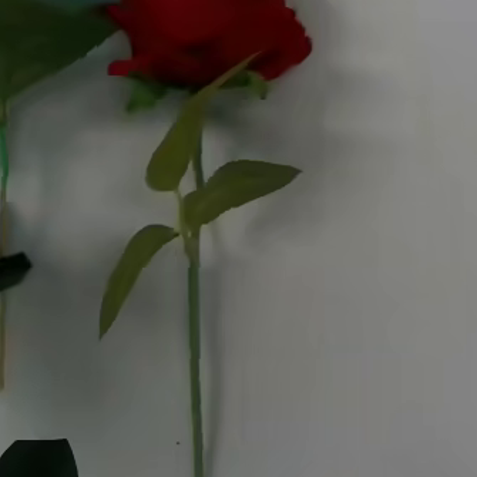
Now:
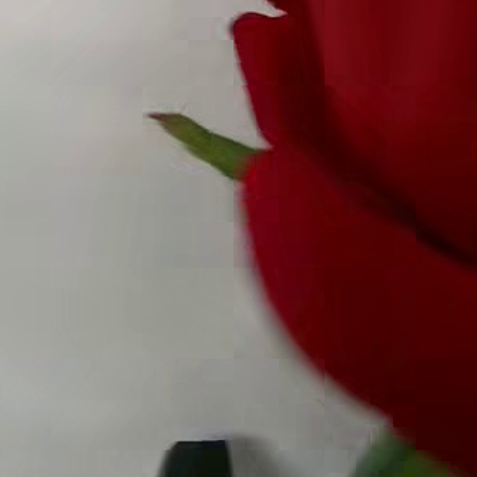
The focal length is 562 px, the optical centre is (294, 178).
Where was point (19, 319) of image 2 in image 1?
[116, 202]
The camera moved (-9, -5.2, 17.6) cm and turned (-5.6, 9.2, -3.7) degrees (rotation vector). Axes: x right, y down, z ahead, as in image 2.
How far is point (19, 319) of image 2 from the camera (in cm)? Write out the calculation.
In image 1: (116, 202)
Lens distortion: small
Corrected for the turn = (116, 202) rotated by (5.6, -9.2, 3.7) degrees = (11, 131)
Parallax in y = 131 - 319 = -188 px
Pixels from centre = 131 - 178 = -47 px
Depth = (focal length * move down - pixels from centre * move ahead) / parallax = (562 * (-5.2) - (-47) * 17.6) / (-188) = (-2922.4 - (-827.2)) / (-188) = -2095.2 / (-188) = 11.1 cm
